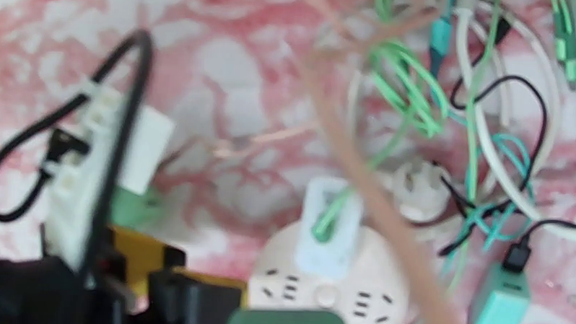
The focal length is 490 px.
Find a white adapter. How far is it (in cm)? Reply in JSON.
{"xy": [368, 298], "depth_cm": 27.7}
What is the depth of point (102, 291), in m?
0.21
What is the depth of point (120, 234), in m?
0.28
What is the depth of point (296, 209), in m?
0.32
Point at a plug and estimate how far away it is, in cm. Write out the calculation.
Position in the image: (416, 185)
Edge pixels: (412, 160), (433, 220)
Apparent size = √((433 − 412)² + (220 − 160)²) = 64 px
True size ≈ 4.0 cm
Distance from the camera = focal length × true size / apparent size = 490 × 4.0 / 64 = 30.6 cm
